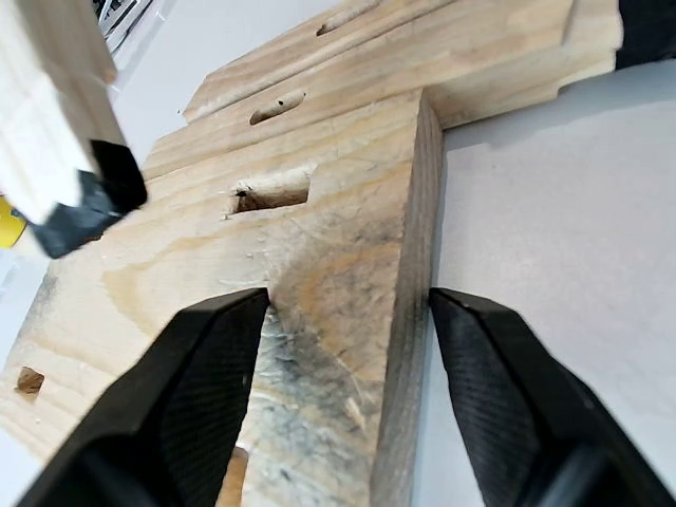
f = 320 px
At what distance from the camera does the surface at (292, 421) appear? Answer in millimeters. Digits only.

86

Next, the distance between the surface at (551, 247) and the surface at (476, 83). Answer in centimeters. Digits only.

5.7

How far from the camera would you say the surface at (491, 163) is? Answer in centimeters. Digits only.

11.7

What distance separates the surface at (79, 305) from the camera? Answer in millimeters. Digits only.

163

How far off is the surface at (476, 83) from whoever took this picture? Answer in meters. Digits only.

0.103

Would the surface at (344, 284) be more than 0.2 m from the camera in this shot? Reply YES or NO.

NO

